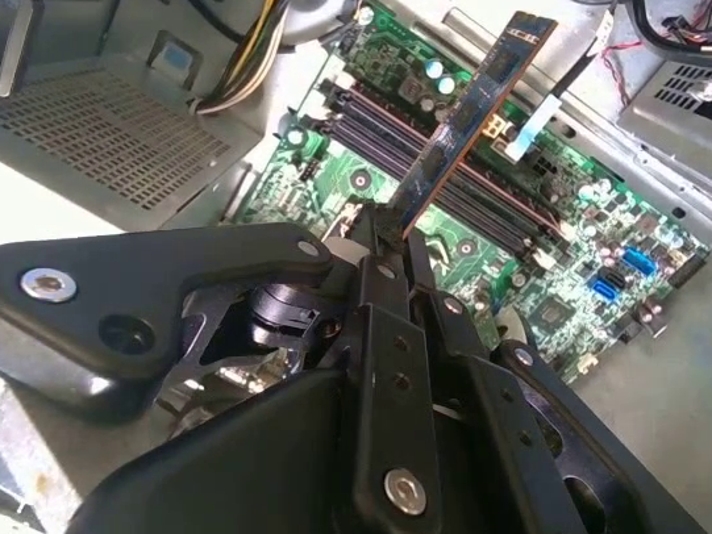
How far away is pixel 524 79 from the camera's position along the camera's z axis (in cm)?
27.8

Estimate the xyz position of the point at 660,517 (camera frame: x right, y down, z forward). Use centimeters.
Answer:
(5.0, 4.1, 8.3)

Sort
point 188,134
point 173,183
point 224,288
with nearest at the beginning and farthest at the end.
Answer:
point 224,288 → point 173,183 → point 188,134

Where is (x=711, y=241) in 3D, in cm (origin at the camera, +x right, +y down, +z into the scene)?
(21.0, -1.5, 29.8)

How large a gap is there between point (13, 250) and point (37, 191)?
0.106 metres

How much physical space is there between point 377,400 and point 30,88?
0.203m

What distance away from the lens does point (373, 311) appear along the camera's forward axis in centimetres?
10.0

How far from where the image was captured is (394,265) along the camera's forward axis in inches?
5.23

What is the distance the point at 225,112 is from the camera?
0.294m

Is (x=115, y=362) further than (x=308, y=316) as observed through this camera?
No

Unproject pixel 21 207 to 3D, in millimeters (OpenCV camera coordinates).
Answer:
(-104, -19, 164)

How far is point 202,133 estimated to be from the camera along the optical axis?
0.842ft

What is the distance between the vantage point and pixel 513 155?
26.0 centimetres

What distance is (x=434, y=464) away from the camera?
69mm

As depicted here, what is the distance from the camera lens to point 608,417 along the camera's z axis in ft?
1.009

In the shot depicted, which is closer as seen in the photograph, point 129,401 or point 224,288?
point 129,401

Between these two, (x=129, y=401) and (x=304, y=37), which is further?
(x=304, y=37)

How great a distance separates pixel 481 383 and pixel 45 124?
180mm

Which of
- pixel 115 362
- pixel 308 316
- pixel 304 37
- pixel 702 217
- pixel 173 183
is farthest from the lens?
pixel 702 217

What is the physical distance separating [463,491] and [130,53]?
29.3 cm

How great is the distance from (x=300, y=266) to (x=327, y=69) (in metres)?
0.192

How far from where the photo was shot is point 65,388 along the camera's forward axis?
0.211 ft

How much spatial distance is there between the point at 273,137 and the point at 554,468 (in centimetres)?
25.8
